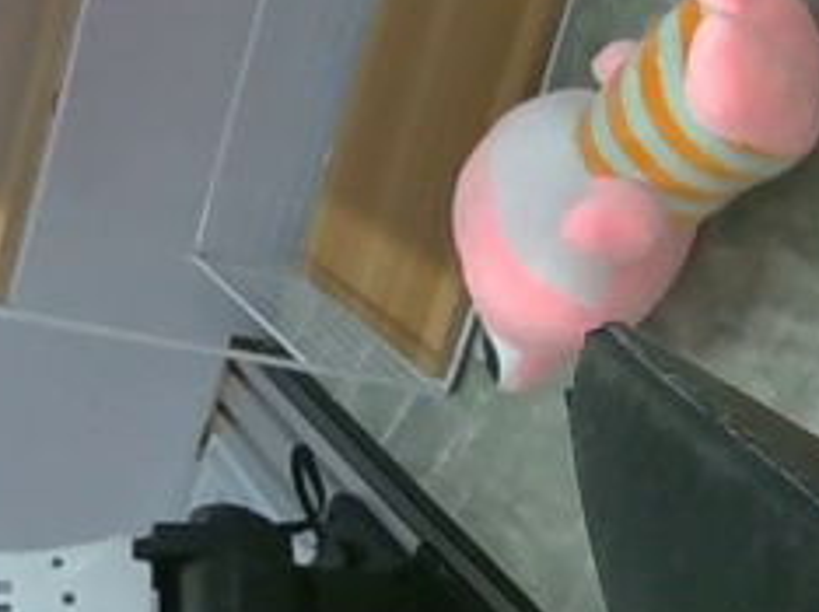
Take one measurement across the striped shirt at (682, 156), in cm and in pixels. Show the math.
Actual span ≈ 6.4 cm
Endpoints: (628, 61), (713, 210)
Span in the image = √((713 - 628)² + (210 - 61)²) = 172 px
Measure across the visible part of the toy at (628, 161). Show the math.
Actual span ≈ 7.9 cm
Endpoints: (561, 92), (695, 230)
Span in the image = √((695 - 561)² + (230 - 92)²) = 192 px
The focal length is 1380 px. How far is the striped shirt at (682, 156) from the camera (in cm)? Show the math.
Depth = focal length · actual span / span in the image = 1380 · 6.4 / 172 = 51.3 cm
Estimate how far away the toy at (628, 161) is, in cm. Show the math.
Depth = focal length · actual span / span in the image = 1380 · 7.9 / 192 = 56.8 cm
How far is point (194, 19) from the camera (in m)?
0.846
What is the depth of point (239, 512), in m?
0.655
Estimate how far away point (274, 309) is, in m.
0.889
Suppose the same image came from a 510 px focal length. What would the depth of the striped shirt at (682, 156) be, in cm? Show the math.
Depth = focal length · actual span / span in the image = 510 · 6.4 / 172 = 19.0 cm
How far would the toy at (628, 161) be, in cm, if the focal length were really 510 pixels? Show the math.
Depth = focal length · actual span / span in the image = 510 · 7.9 / 192 = 21.0 cm
